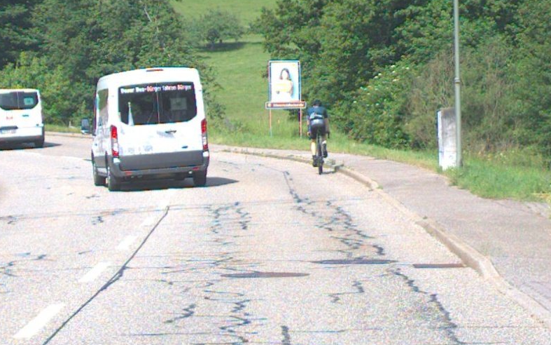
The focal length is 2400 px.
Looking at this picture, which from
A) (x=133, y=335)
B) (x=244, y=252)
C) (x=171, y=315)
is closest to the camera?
(x=133, y=335)

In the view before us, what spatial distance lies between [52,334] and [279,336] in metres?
1.54

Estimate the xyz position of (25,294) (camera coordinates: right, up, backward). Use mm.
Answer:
(-2059, -993, -19747)

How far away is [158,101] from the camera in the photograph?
47.4 meters

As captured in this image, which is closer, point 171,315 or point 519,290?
point 171,315

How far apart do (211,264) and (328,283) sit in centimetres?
280

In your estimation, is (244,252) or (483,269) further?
(244,252)

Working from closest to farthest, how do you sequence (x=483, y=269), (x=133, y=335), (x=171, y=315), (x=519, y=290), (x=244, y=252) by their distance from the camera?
(x=133, y=335)
(x=171, y=315)
(x=519, y=290)
(x=483, y=269)
(x=244, y=252)

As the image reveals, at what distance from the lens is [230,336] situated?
1599 cm

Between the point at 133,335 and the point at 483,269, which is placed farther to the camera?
the point at 483,269

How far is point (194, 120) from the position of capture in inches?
1875

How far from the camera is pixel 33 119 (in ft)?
257

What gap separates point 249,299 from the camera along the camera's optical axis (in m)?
18.9

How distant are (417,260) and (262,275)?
2424mm

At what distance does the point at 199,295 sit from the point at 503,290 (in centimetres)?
250

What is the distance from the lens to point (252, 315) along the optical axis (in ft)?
57.1

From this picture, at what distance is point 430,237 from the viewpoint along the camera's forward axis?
26.7 m

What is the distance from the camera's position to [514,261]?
73.2 ft

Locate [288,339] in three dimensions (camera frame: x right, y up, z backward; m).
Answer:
(0.08, -1.09, -15.71)

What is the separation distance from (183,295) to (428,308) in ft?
7.17

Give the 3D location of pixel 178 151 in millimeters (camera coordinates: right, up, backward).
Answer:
(-1913, 425, -47480)

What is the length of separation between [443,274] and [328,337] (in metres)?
5.72

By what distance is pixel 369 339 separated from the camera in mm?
15764
